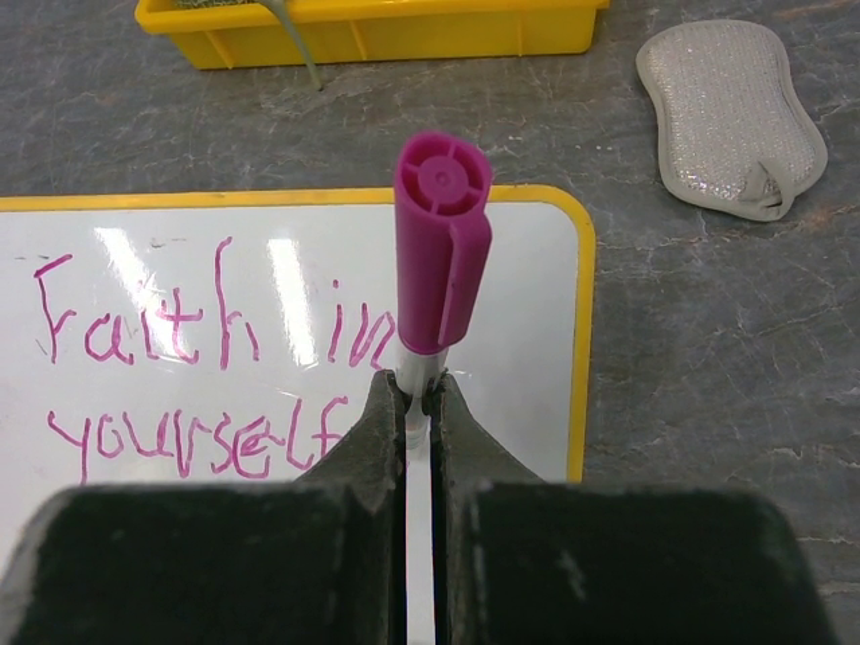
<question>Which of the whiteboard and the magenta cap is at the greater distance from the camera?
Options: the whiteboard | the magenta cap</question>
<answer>the whiteboard</answer>
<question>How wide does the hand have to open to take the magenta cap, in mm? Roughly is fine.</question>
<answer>13 mm</answer>
